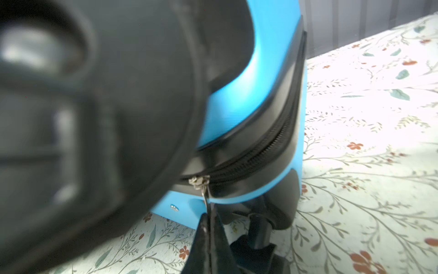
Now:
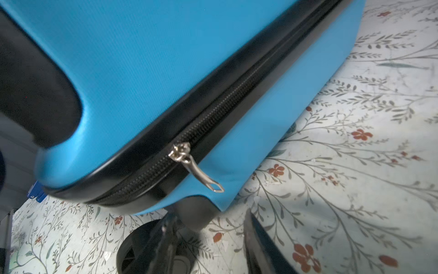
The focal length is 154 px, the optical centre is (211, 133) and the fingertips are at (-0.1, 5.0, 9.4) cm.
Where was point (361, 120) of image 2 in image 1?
[349, 135]
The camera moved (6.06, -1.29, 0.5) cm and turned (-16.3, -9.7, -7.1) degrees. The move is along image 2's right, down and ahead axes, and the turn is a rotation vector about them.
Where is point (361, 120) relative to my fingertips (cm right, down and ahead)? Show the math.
In image 1: (349, 135)
Lens distortion: small
Without the rotation = (349, 135) rotated by (16.3, 9.7, 7.1) degrees = (411, 109)
Shift in x = 411 - 361 = 50 px
Pixels from centre = 411 - 211 = 200 px
Depth = (focal length * move right - pixels from centre * move ahead) / shift = (154 * 6.06 - 200 * 0.5) / 50 = (933.24 - 100) / 50 = 833.24 / 50 = 16.7 cm
Right of the camera ~ 16.5 cm
Down from the camera ~ -1.3 cm
Offset = (right, down, depth) - fingertips = (16.5, -1.3, 16.7) - (-0.1, 5.0, 9.4) = (16.6, -6.3, 7.3) cm
Between the fingers? no
